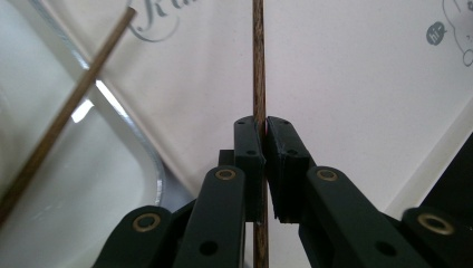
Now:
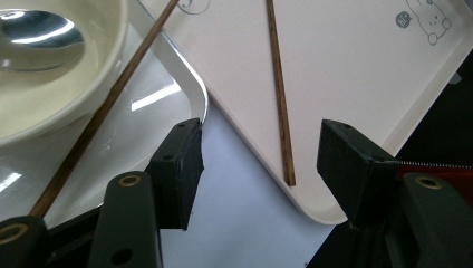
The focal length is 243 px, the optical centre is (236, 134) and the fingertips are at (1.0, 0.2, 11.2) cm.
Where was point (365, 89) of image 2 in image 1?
[377, 133]
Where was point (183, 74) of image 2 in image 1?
[132, 139]
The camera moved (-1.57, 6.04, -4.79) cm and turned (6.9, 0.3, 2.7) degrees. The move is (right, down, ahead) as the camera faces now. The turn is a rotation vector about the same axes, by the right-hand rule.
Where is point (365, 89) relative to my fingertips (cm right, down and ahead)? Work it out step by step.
Match in image 1: (377, 133)
Lens distortion: small
With the camera's turn undone = (377, 133) rotated by (-6.9, -0.3, -2.7) degrees = (377, 156)
Disparity in y = 156 - 89 = 67 px
Pixels from centre = 156 - 134 = 22 px
Depth = (focal length * move down - pixels from centre * move ahead) / disparity = (243 * 6.04 - 22 * (-4.79)) / 67 = (1467.72 - (-105.38)) / 67 = 1573.1 / 67 = 23.5 cm
Right of the camera = (x - centre x) * depth / focal length = (365 - 236) * 23.5 / 243 = 12.5 cm
Down from the camera = (y - centre y) * depth / focal length = (89 - 134) * 23.5 / 243 = -4.4 cm
Offset = (right, down, depth) - fingertips = (12.5, -4.4, 23.5) - (1.0, 0.2, 11.2) = (11.5, -4.6, 12.3) cm
Between the fingers? no
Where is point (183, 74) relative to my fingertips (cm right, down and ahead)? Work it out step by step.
Match in image 1: (132, 139)
Lens distortion: small
With the camera's turn undone = (132, 139) rotated by (-6.9, -0.3, -2.7) degrees = (130, 174)
Disparity in y = 174 - 74 = 100 px
Pixels from centre = 174 - 134 = 40 px
Depth = (focal length * move down - pixels from centre * move ahead) / disparity = (243 * 6.04 - 40 * (-4.79)) / 100 = (1467.72 - (-191.6)) / 100 = 1659.32 / 100 = 16.6 cm
Right of the camera = (x - centre x) * depth / focal length = (183 - 236) * 16.6 / 243 = -3.6 cm
Down from the camera = (y - centre y) * depth / focal length = (74 - 134) * 16.6 / 243 = -4.1 cm
Offset = (right, down, depth) - fingertips = (-3.6, -4.1, 16.6) - (1.0, 0.2, 11.2) = (-4.6, -4.3, 5.4) cm
Between the fingers? no
